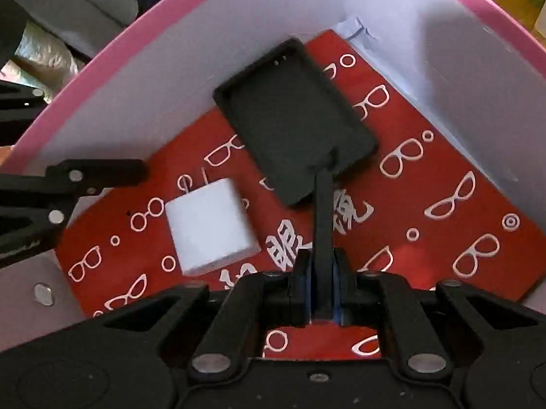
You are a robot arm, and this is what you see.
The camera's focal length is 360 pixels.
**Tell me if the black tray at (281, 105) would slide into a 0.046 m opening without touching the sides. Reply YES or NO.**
NO

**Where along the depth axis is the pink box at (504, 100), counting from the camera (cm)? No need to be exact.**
15 cm

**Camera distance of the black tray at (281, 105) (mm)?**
209 mm

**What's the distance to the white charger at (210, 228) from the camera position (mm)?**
190 mm

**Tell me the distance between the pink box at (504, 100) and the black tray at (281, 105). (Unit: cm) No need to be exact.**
12 cm

